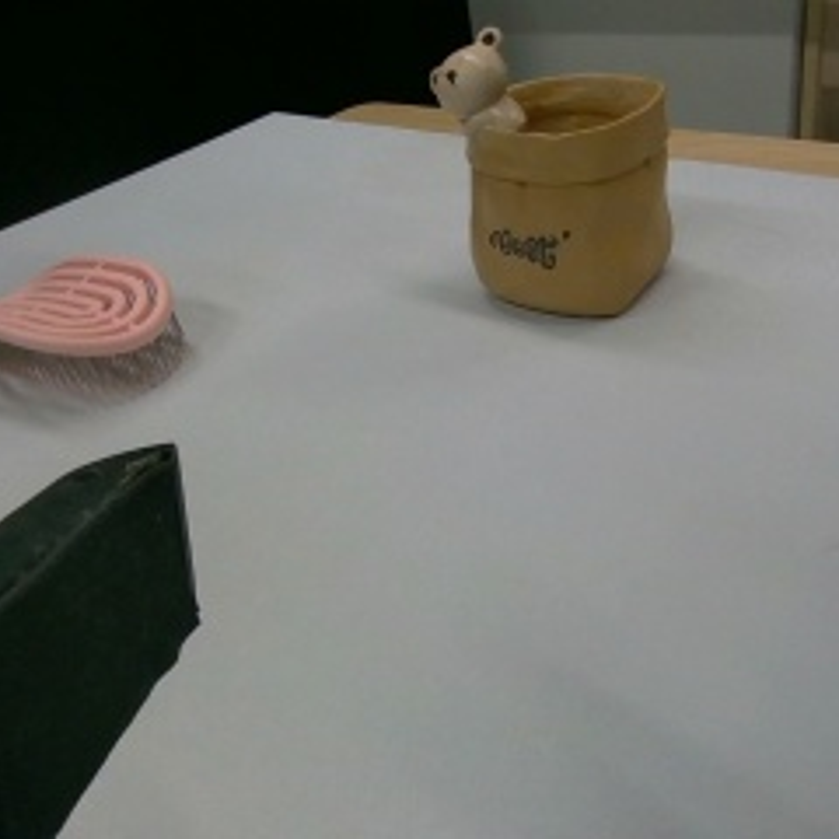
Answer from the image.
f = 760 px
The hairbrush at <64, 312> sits 33.6 cm from the camera.
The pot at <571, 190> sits 27.6 cm from the camera.
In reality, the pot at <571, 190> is 7.5 cm wide.
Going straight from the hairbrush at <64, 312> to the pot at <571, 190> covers 23.0 cm.
